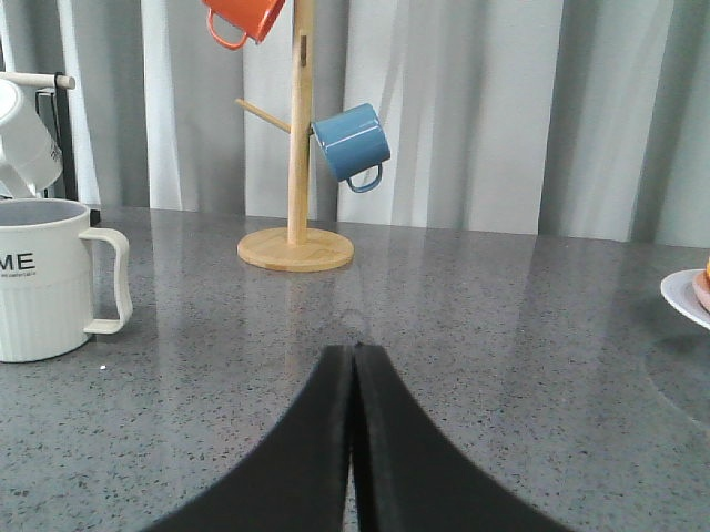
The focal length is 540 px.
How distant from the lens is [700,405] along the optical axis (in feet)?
1.23

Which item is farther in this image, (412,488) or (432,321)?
(432,321)

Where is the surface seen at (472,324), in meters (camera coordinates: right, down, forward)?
(0.105, 0.062, 0.477)

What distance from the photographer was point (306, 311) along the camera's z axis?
483mm

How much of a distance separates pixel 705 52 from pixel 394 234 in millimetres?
452

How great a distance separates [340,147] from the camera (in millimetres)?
570

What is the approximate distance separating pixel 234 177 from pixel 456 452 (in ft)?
2.52

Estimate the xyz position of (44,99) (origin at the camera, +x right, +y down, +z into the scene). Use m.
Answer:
(-0.347, -0.174, 0.625)

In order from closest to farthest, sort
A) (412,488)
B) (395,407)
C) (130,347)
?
1. (412,488)
2. (395,407)
3. (130,347)

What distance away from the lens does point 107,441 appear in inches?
12.09

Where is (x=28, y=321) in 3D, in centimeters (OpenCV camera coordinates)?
(-21.6, 4.6, 36.9)

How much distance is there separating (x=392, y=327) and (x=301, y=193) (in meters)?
0.22

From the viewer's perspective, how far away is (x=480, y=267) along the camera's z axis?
0.62 meters

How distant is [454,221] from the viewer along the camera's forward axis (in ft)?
2.59

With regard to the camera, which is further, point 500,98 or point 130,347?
point 500,98

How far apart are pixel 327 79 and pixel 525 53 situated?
25.9 centimetres

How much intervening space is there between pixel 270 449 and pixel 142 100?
78.7cm

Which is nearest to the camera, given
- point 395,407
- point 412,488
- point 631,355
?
point 412,488

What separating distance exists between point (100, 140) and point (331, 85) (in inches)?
13.08

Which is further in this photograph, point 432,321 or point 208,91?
point 208,91

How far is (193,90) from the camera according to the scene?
2.460 ft

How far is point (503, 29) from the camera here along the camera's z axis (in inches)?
27.03

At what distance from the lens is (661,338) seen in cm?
47.1
